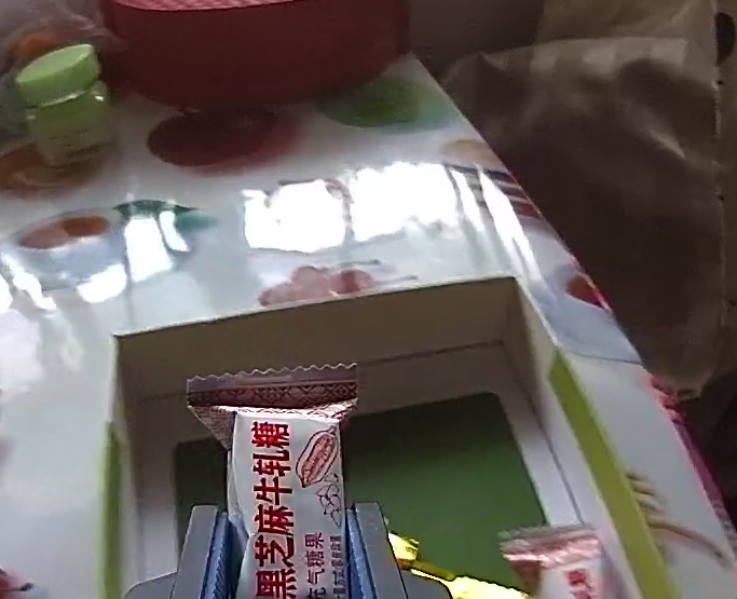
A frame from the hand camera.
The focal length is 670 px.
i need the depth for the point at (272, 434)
The z-distance from the camera to the point at (272, 434) is 11.7 cm.
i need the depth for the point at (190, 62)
The z-distance from the camera to the point at (190, 62) is 40.6 cm.
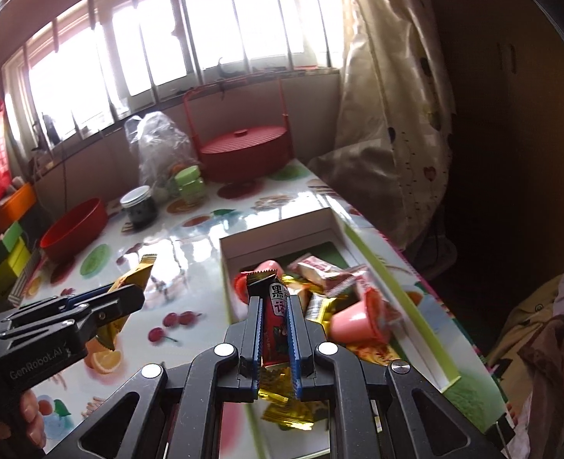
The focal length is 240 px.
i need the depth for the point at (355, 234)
The z-distance from the camera to the point at (355, 234) is 24.9 cm.
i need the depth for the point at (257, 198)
The z-distance from the camera to the point at (257, 198) is 42.5 cm.
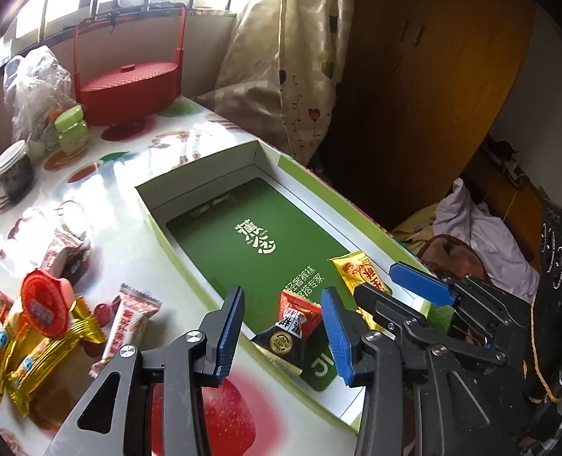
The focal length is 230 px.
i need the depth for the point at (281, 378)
The z-distance from the camera to the point at (281, 378) is 13.0 cm.
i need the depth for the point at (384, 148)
The z-distance from the camera to the point at (384, 148) is 79.9 cm.
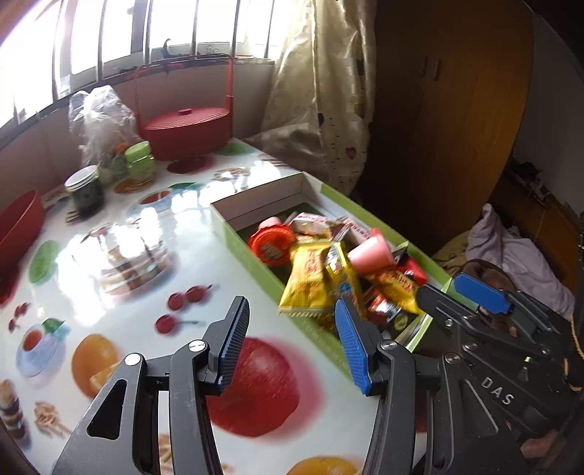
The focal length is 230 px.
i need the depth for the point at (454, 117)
The z-distance from the camera to the point at (454, 117) is 56.3 cm.
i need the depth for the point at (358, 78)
The z-distance from the camera to the point at (358, 78) is 52.4 cm.
